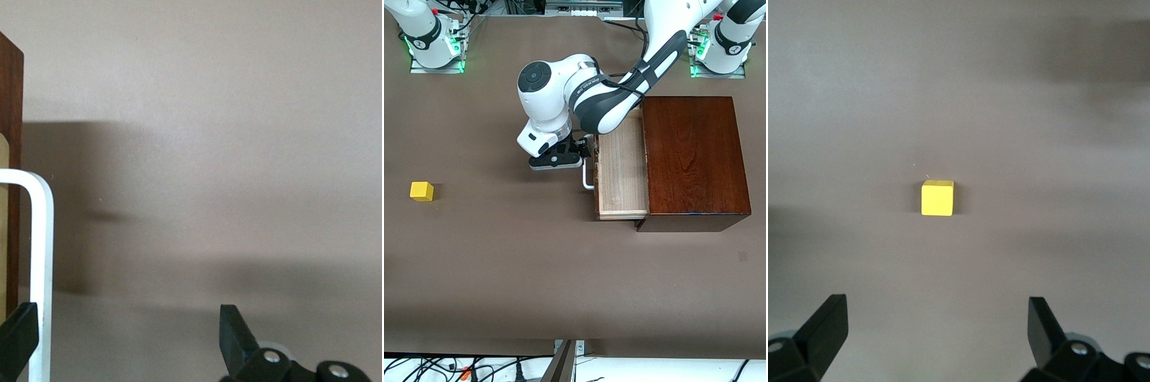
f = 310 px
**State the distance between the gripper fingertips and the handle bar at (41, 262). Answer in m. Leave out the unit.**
0.053

